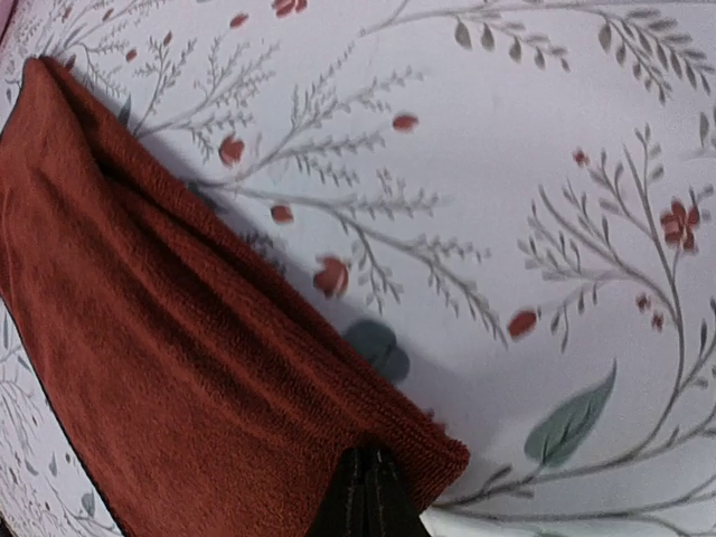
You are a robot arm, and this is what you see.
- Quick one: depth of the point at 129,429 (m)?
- Around 0.130 metres.
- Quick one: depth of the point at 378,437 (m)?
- Around 0.093 metres.
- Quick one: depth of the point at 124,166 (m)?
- Around 0.129 metres.
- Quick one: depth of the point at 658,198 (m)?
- Around 0.075 metres.
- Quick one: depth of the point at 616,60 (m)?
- Around 0.078 metres.
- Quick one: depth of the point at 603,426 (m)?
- Around 0.079 metres.
